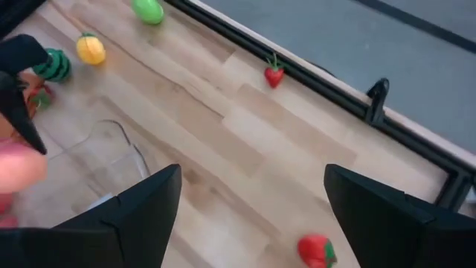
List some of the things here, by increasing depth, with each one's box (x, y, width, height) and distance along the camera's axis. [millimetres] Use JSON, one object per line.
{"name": "pink round object", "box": [0, 141, 47, 53], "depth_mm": 226}
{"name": "red toy strawberry", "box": [298, 234, 39, 34], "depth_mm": 327}
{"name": "red toy strawberry", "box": [264, 54, 20, 35], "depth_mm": 401}
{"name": "clear plastic container", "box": [13, 121, 137, 107], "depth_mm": 412}
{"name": "yellow toy fruit", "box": [77, 33, 29, 32], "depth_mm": 441}

